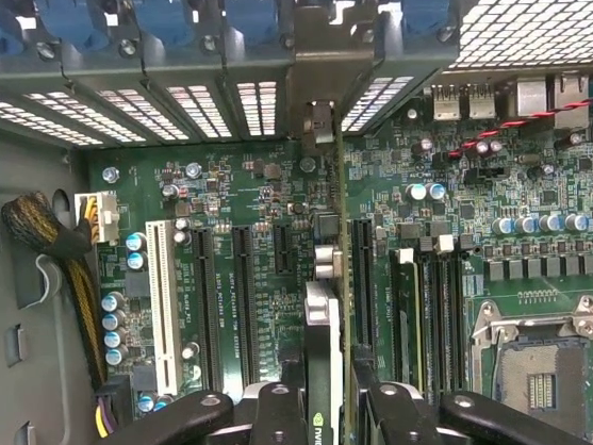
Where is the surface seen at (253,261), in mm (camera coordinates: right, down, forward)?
(-22, 20, 216)

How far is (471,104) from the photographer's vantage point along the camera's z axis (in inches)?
8.15

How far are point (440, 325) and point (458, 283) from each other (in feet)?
0.079

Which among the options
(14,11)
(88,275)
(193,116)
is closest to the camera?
(14,11)

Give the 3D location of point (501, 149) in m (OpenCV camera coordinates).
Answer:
(0.109, -0.039, 0.222)

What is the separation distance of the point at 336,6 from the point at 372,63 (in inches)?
0.71

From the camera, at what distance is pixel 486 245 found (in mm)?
224

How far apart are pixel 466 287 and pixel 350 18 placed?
165mm

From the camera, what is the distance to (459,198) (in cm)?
22.3

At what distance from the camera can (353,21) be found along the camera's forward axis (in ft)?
0.350

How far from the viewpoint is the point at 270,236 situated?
0.217m

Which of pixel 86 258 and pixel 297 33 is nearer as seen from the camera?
pixel 297 33

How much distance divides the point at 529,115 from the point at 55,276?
0.222 metres

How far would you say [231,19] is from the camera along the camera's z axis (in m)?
0.098

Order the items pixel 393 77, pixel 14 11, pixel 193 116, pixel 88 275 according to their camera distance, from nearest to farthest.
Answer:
pixel 14 11 < pixel 393 77 < pixel 193 116 < pixel 88 275

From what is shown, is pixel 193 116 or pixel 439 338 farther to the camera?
pixel 439 338

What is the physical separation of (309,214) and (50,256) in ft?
0.388

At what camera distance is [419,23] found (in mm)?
103

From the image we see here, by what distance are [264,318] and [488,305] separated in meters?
0.120

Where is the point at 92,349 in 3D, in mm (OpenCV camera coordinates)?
(-102, 63, 205)

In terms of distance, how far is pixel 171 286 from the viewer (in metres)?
0.209

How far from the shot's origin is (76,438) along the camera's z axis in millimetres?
192
